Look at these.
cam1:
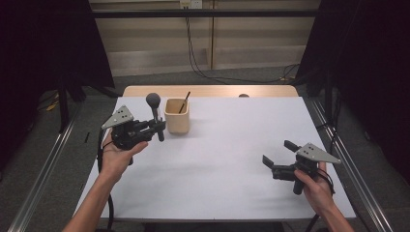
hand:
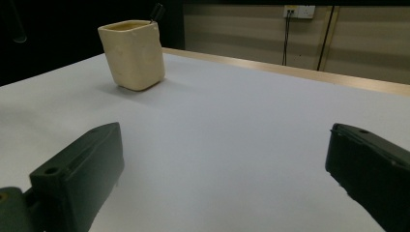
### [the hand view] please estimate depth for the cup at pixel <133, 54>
34.4cm

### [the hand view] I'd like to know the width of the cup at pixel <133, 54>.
9.6cm

